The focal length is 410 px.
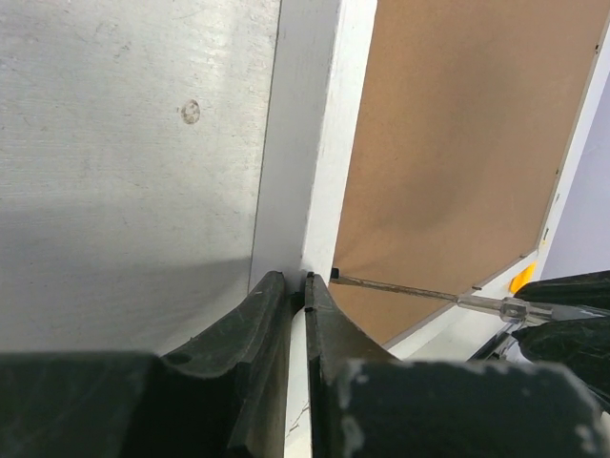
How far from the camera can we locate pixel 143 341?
133 mm

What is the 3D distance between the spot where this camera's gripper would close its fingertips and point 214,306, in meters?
0.032

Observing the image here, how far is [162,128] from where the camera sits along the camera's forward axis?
0.117 meters

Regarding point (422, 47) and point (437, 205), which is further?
point (437, 205)

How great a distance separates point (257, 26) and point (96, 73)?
0.054 m

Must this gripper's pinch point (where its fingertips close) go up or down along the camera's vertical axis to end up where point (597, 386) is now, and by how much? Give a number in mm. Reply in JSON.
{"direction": "down", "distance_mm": 33}

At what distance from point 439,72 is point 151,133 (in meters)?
0.146

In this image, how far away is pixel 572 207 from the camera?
721mm

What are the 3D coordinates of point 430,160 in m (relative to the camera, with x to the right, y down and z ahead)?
(0.067, -0.036, 0.219)

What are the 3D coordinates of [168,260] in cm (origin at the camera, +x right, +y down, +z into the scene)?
(-4.3, 1.0, 13.1)

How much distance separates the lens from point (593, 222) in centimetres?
70.5

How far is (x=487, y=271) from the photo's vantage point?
0.347 meters

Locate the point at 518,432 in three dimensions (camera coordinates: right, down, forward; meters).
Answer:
(0.015, 0.015, 0.029)

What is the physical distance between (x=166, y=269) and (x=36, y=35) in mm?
71

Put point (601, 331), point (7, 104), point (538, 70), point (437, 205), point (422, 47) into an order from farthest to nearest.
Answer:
point (538, 70), point (437, 205), point (422, 47), point (601, 331), point (7, 104)

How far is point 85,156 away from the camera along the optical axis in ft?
0.341

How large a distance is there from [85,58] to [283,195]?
7.2 cm

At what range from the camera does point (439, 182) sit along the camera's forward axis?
0.772ft

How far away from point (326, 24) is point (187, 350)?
0.102 meters

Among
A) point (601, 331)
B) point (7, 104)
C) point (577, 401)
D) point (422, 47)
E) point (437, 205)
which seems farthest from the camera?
point (437, 205)

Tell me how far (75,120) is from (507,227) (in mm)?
342

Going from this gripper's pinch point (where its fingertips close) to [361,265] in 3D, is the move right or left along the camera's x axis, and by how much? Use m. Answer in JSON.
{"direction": "right", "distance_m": 0.031}

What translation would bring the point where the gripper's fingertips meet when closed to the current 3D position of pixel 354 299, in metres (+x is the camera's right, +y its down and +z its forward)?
(0.028, 0.016, 0.057)

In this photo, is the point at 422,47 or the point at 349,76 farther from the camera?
the point at 422,47

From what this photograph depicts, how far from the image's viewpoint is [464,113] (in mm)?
231

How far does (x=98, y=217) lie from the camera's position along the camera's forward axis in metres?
0.111
